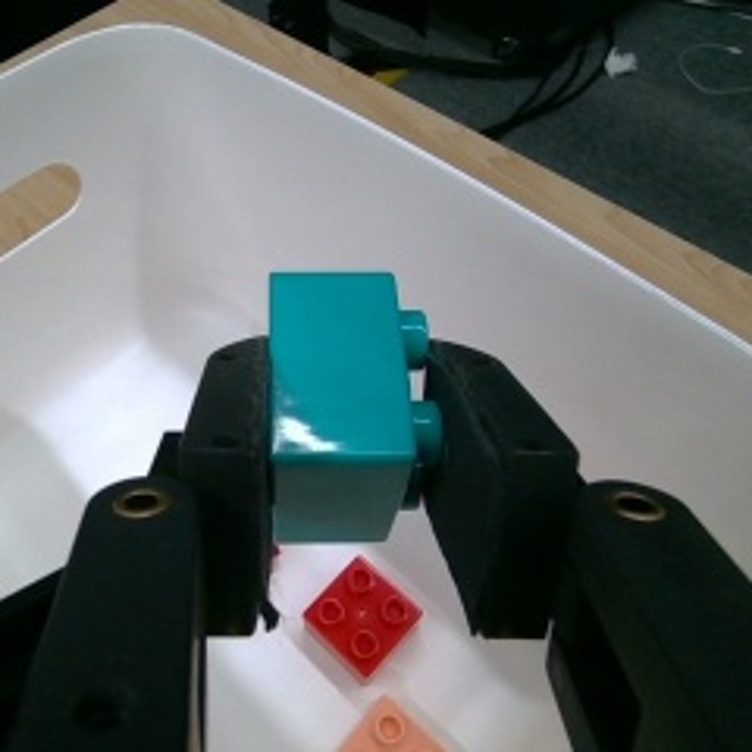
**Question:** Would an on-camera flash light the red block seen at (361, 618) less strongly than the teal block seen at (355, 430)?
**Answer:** Yes.

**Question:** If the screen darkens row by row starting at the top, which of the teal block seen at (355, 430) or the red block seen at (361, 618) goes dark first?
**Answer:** The teal block.

